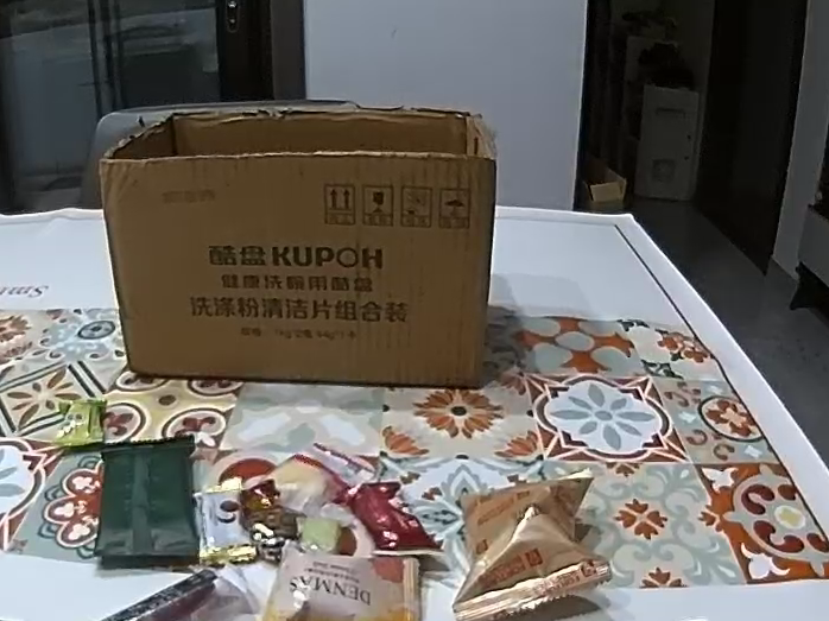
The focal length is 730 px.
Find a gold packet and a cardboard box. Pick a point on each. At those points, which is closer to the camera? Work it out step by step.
Gold packet: pixel (527, 552), depth: about 29.3 cm
Cardboard box: pixel (323, 246), depth: about 41.2 cm
Comparison: 29.3 < 41.2
Closer to the camera: gold packet
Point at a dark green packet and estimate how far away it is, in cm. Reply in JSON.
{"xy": [145, 525], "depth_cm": 34.2}
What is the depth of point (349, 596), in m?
0.285
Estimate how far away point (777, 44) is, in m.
2.341
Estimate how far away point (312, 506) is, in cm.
35.5
